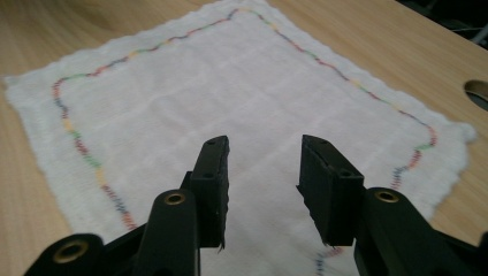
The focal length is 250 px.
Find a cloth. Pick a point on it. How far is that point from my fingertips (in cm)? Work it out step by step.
Where the fingertips would meet: pixel (263, 152), depth: about 11.2 cm
Cloth: pixel (230, 97), depth: about 21.4 cm
Forward = object depth - fingertip depth = 21.4 - 11.2 = 10.2 cm
Right of the fingertips: about -2.0 cm
Down from the fingertips: about -4.1 cm
Total distance = sqrt(forward^2 + right^2 + down^2) = sqrt(10.2^2 + (-2.0)^2 + (-4.1)^2) = 11.2 cm
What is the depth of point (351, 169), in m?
0.07
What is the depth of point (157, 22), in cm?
26.5
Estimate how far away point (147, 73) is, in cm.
22.1
